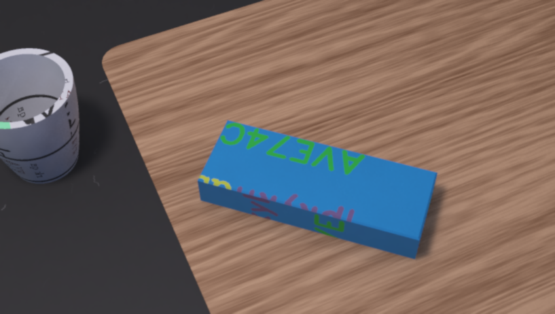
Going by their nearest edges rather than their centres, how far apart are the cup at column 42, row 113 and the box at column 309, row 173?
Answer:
About 64 mm.
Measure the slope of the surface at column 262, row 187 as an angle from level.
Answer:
About 0°.
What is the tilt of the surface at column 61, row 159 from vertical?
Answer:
About 12°.
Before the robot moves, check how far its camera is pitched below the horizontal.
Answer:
About 52°.
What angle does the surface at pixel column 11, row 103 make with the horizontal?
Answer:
About 81°.
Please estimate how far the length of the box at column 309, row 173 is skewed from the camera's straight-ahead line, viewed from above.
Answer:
About 70°.
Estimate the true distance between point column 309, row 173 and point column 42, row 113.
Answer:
About 125 mm.
